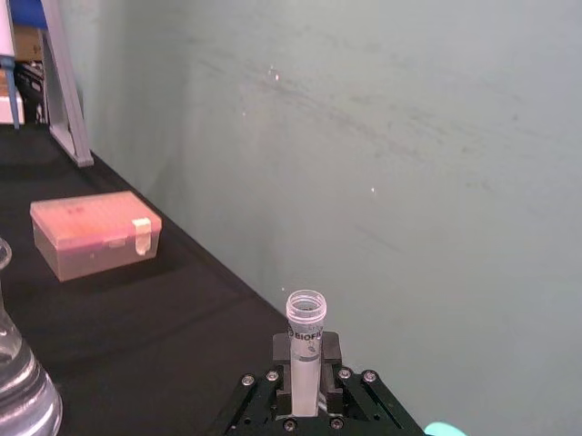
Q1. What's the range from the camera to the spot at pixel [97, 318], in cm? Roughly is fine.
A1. About 35 cm.

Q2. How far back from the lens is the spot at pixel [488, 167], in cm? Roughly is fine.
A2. About 57 cm.

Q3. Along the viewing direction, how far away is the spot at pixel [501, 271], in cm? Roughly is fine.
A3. About 59 cm.

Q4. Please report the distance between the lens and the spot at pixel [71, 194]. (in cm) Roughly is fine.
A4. About 52 cm.

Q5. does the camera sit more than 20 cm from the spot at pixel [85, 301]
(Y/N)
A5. Y.

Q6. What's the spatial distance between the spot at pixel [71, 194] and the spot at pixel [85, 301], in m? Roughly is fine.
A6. About 0.23 m.

